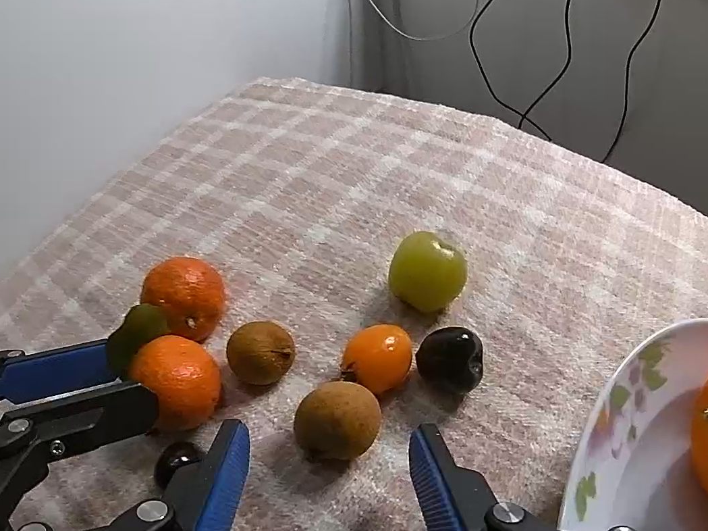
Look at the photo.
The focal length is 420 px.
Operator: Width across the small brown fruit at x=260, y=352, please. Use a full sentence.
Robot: The estimated width of the small brown fruit at x=260, y=352 is 1 inch.
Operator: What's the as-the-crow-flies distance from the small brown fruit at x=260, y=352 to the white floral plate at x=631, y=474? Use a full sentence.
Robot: The straight-line distance between the small brown fruit at x=260, y=352 and the white floral plate at x=631, y=474 is 6 inches.
